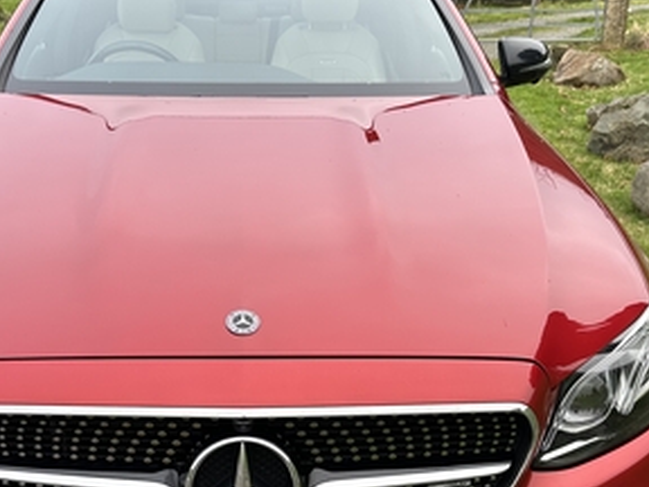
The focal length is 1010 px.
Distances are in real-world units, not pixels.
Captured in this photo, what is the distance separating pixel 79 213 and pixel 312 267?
1.67ft

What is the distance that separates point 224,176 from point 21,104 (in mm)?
729

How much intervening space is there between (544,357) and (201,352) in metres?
0.59

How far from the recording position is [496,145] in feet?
8.04

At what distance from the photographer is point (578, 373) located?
1775 mm

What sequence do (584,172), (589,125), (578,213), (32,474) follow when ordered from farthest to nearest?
1. (589,125)
2. (584,172)
3. (578,213)
4. (32,474)

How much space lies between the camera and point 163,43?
3.04 meters

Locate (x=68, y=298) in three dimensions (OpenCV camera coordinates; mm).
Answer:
(-451, 98, 1757)

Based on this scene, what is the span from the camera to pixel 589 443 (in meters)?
1.78

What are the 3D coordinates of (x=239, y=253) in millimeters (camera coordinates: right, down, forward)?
(-159, 20, 1890)

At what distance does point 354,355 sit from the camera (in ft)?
5.48

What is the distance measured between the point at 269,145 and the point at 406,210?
42 centimetres

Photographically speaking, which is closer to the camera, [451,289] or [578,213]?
[451,289]

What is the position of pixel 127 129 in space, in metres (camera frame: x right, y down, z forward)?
(-0.47, -0.27, 2.41)

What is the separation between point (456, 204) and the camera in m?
2.14

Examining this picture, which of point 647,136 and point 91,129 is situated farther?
point 647,136

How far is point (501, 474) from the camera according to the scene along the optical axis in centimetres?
170

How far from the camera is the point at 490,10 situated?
2421cm

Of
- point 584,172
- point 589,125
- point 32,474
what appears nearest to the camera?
point 32,474

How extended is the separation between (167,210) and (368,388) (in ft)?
2.07

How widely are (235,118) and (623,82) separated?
408 inches

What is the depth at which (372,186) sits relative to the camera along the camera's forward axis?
218 cm

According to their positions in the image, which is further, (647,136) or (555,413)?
(647,136)
